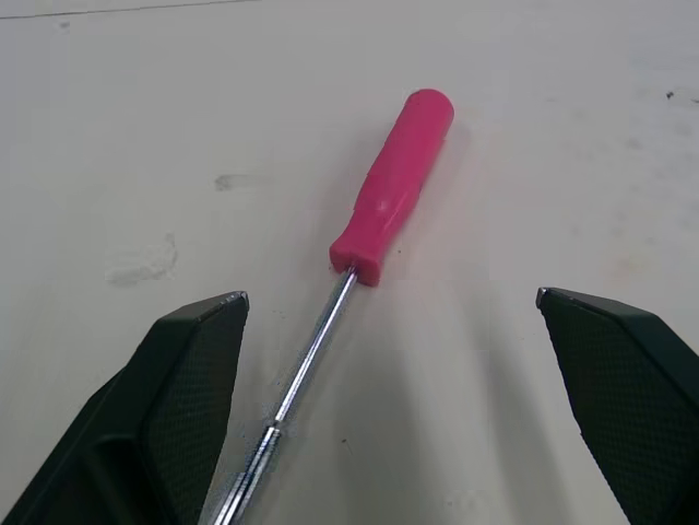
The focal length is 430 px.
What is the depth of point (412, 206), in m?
0.154
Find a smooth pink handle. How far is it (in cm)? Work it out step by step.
Position in the image: (387, 199)
Edge pixels: (368, 172), (418, 195)
Apparent size = sqrt((418 - 368)^2 + (195 - 172)^2) = 55 px
Physical size ≈ 2.0 cm
Distance from the camera = focal length * physical size / apparent size = 430 * 2.0 / 55 = 15.6 cm
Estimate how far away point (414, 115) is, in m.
0.167
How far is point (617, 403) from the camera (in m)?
0.072
